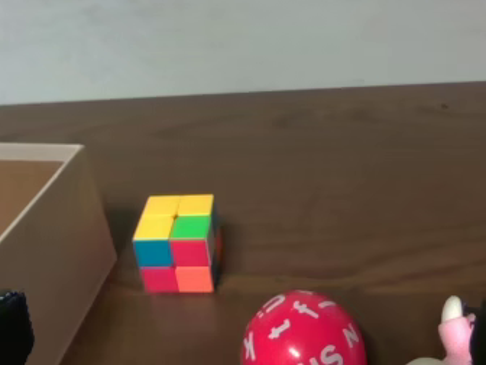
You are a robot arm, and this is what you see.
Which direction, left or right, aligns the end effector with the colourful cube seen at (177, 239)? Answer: left
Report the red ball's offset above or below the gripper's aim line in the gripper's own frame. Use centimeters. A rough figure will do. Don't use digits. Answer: down: ten centimetres
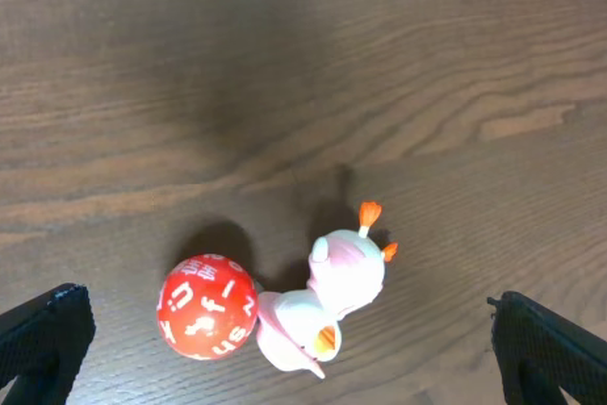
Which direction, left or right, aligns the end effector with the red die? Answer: left
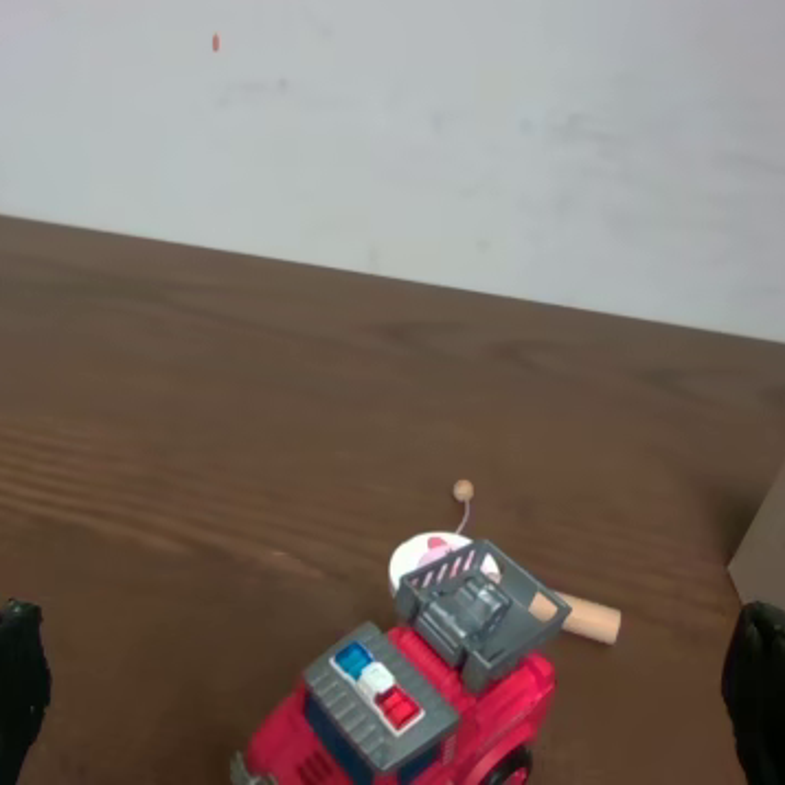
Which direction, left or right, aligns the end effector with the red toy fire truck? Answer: right
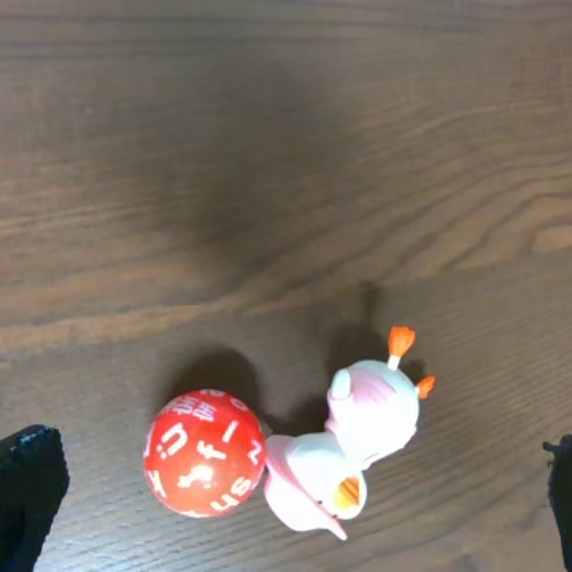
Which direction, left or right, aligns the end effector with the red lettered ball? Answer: left
